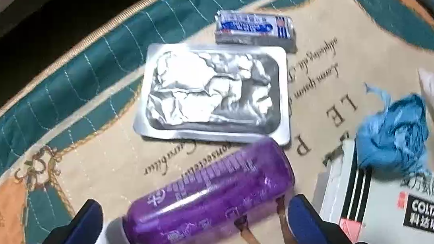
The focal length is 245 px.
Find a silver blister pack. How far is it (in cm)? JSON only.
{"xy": [214, 94], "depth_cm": 14.8}
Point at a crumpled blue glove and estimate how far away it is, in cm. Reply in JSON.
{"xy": [393, 136], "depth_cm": 9.6}
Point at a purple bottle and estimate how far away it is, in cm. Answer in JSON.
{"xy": [212, 201], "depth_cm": 11.5}
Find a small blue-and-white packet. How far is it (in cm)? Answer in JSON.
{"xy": [256, 30], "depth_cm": 15.7}
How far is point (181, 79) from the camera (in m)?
0.16
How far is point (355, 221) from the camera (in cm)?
10.6
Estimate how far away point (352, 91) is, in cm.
14.7
